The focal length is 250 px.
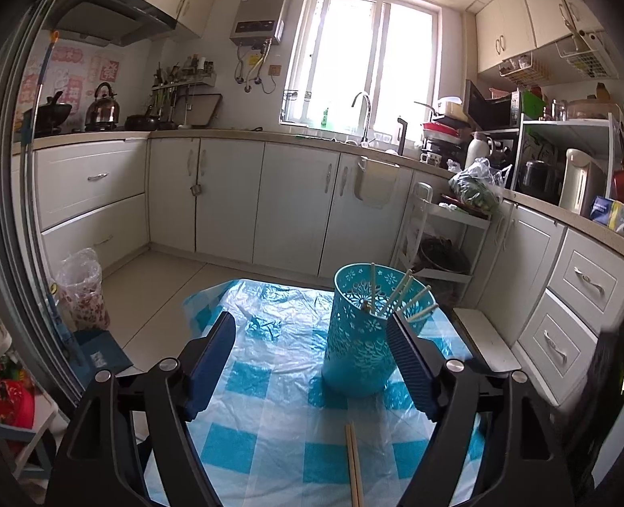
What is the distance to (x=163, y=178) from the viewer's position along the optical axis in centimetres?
120.6

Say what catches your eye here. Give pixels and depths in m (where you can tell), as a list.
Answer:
- teal cut-out utensil holder (361, 331): 0.248 m
- low white stool (488, 339): 0.696 m
- blue-and-white checked cloth (271, 391): 0.293 m
- bagged bin (80, 287)
- white slatted trolley (458, 216): 0.895 m

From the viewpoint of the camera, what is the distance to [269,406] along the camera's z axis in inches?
10.59

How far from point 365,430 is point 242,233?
46.79 inches

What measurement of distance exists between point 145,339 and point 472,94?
213.3 centimetres

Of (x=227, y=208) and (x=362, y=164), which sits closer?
(x=362, y=164)

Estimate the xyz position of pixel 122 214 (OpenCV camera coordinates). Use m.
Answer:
(-1.054, -0.214, 1.067)

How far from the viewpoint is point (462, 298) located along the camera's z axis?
1.071m

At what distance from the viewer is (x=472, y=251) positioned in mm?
1039

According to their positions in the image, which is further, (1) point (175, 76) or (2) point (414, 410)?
(1) point (175, 76)

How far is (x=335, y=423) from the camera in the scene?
259 millimetres

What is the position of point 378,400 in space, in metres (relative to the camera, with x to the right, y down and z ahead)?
(0.095, 0.211, 0.301)

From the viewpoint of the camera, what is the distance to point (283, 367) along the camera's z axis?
13.32 inches

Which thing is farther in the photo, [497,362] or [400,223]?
[400,223]

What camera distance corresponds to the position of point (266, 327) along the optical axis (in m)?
0.411

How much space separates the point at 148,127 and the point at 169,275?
948 millimetres

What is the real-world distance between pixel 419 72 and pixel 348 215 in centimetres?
132.9

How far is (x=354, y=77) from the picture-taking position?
56.54 inches
